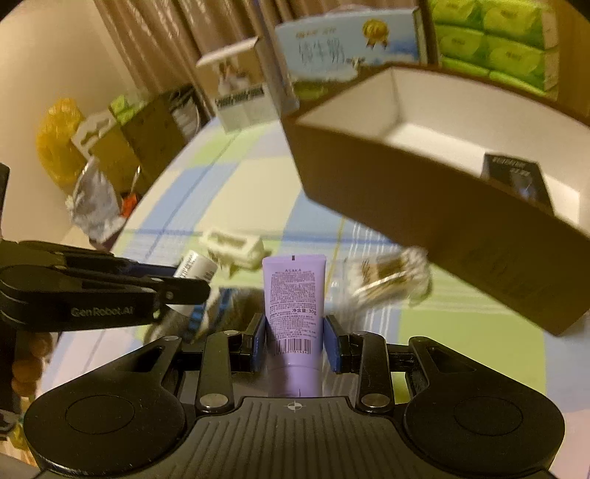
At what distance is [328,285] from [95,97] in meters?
1.935

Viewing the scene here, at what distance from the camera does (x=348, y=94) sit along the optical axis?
314mm

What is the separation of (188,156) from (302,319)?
556 mm

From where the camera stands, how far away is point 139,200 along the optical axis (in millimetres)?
1033

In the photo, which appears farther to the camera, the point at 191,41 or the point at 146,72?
the point at 146,72

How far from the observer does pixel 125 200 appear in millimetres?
1027

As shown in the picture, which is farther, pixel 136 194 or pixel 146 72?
pixel 146 72

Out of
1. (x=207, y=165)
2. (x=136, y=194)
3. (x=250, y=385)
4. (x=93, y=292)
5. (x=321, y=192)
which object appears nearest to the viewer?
(x=93, y=292)

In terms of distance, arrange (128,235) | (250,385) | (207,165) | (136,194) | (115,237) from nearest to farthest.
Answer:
(250,385), (128,235), (207,165), (115,237), (136,194)

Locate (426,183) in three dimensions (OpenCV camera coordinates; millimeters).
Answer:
(101, -55, 188)

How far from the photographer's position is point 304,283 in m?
0.152

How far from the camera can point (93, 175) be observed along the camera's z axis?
0.895 meters

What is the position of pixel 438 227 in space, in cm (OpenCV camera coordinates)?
(12.2, -2.4, 20.9)

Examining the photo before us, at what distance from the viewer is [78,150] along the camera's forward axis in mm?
1031

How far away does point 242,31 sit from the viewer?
105.6cm

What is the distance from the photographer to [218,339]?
0.090 meters

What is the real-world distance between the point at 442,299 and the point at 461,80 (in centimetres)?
30.4

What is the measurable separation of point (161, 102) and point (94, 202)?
2.008ft

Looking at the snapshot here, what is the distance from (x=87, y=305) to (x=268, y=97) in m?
0.537

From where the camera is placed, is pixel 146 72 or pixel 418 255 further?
pixel 146 72

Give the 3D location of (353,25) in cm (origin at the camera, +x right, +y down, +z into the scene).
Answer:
(10.3, -40.0, 34.8)

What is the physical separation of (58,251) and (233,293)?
0.553 ft

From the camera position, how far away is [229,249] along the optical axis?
0.306 metres
